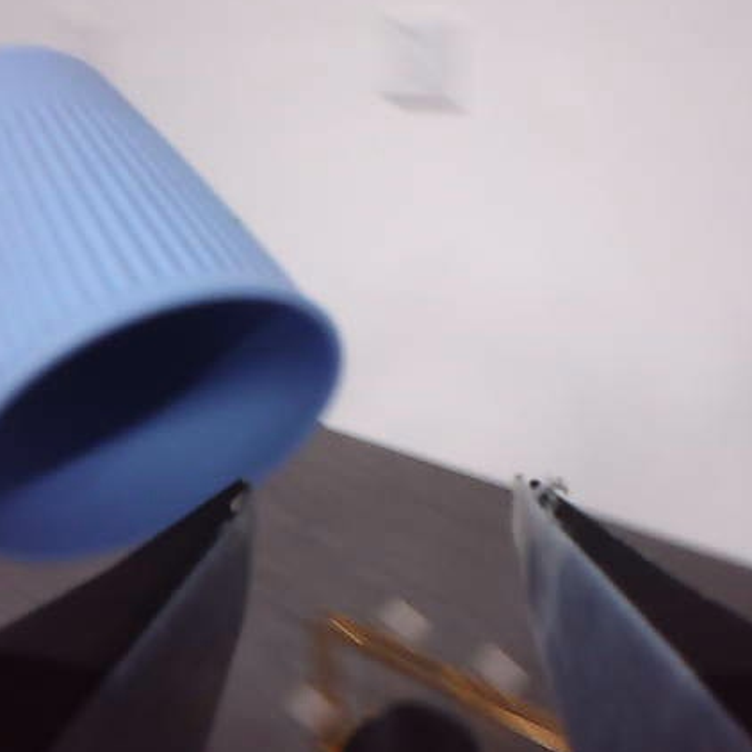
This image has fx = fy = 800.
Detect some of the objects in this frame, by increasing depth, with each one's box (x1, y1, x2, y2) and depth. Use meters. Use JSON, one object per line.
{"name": "small white block", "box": [285, 684, 337, 732], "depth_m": 0.651}
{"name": "small white block", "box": [381, 18, 462, 112], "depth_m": 0.809}

